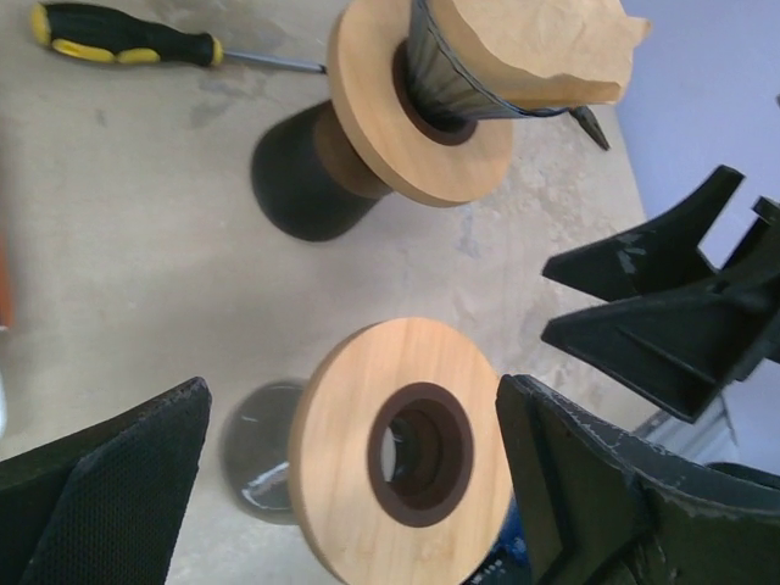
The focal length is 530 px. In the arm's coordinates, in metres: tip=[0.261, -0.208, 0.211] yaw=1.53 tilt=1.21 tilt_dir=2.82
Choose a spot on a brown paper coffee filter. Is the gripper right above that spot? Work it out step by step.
Brown paper coffee filter: pixel (545, 49)
Where the gripper would land: (172, 413)
Offset right in the image ≈ 0.056 m
Offset up in the image ≈ 0.122 m
Image right, in the arm's axes = (cos(yaw), sin(yaw)) = (cos(1.53), sin(1.53)) = (0.041, 0.999)
Image up, in the arm's axes = (-sin(yaw), cos(yaw)) = (-0.999, 0.041)
Move = offset right × image right + offset up × image up = 0.056 × (0.041, 0.999) + 0.122 × (-0.999, 0.041) = (-0.120, 0.061) m
Goal = tip + move = (0.261, -0.208) + (-0.120, 0.061) = (0.141, -0.147) m
Distance to move = √((-0.120)² + 0.061²) = 0.135 m
Lined up (within 0.02 m)? 0.135 ≥ 0.02, so no
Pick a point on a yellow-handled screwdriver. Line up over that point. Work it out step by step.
Yellow-handled screwdriver: pixel (87, 31)
Where the gripper would land: (172, 413)
Offset right in the image ≈ -0.078 m
Offset up in the image ≈ 0.200 m
Image right, in the arm's axes = (cos(yaw), sin(yaw)) = (cos(1.53), sin(1.53)) = (0.041, 0.999)
Image up, in the arm's axes = (-sin(yaw), cos(yaw)) = (-0.999, 0.041)
Move = offset right × image right + offset up × image up = -0.078 × (0.041, 0.999) + 0.200 × (-0.999, 0.041) = (-0.203, -0.070) m
Goal = tip + move = (0.261, -0.208) + (-0.203, -0.070) = (0.058, -0.278) m
Distance to move = √((-0.203)² + (-0.070)²) = 0.215 m
Lined up before the move (within 0.02 m)? 0.215 ≥ 0.02, so no
